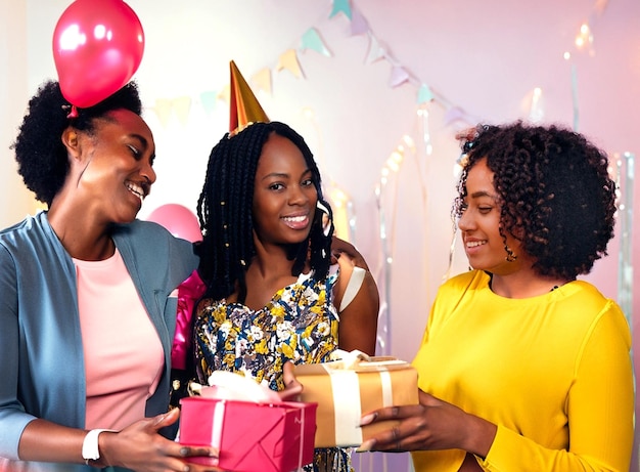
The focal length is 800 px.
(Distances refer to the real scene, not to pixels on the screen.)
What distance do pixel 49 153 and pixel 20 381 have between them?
0.55 m

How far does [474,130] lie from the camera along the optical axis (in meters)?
1.77

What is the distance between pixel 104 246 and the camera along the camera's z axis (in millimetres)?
1926

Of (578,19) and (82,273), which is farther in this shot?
(578,19)

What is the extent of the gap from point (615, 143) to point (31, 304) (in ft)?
8.23

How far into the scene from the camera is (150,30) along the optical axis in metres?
4.12

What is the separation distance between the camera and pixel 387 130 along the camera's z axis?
3.71 m

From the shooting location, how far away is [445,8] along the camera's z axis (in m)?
3.62

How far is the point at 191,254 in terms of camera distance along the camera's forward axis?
6.89 feet

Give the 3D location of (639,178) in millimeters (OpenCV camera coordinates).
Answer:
(1320, -236, 3291)

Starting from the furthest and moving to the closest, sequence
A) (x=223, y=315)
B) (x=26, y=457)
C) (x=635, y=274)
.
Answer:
(x=635, y=274) → (x=223, y=315) → (x=26, y=457)

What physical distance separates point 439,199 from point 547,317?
7.10 feet

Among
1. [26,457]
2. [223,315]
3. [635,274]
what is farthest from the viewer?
[635,274]

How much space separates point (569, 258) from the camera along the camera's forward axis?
5.10 feet

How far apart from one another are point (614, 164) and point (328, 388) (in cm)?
235

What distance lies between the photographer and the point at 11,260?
5.62ft

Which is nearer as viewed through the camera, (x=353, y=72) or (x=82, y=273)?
(x=82, y=273)

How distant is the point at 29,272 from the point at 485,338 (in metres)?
0.97

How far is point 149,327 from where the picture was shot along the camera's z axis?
186cm

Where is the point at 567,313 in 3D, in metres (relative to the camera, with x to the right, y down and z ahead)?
(0.46, 0.14, 1.47)

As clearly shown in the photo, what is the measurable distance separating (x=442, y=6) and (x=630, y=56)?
852 millimetres

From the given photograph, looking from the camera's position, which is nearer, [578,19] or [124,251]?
[124,251]

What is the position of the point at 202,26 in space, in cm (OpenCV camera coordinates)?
(-60, -107, 406)
